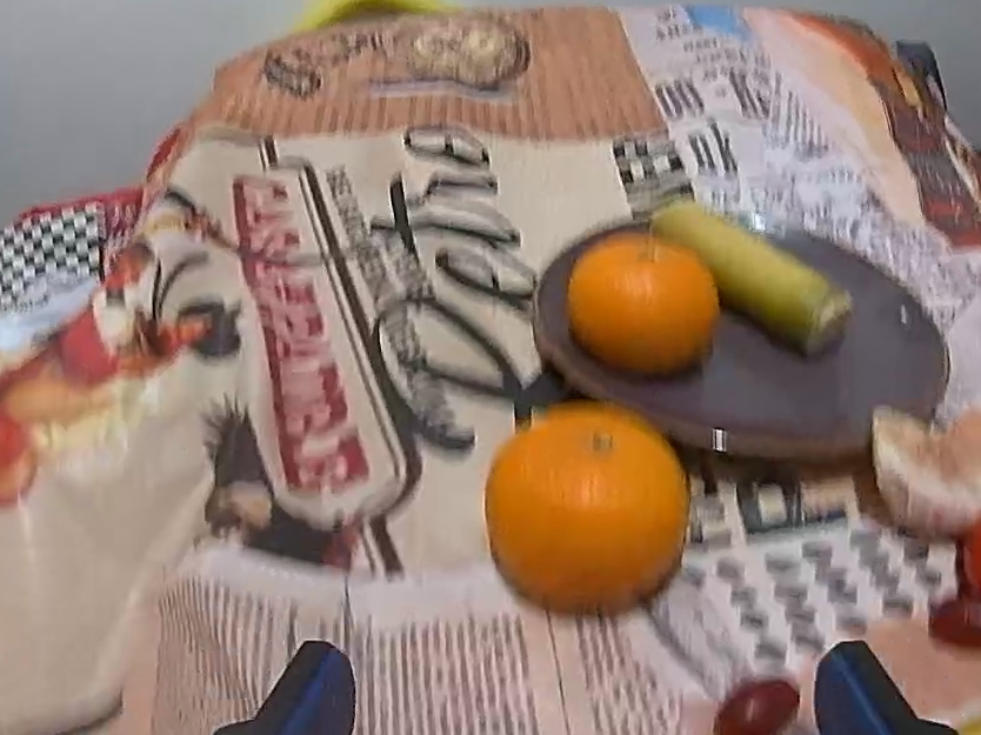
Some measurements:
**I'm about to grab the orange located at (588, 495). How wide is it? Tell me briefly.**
About 6.4 centimetres, judging by the image.

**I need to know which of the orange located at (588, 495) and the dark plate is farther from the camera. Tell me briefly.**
I think the dark plate.

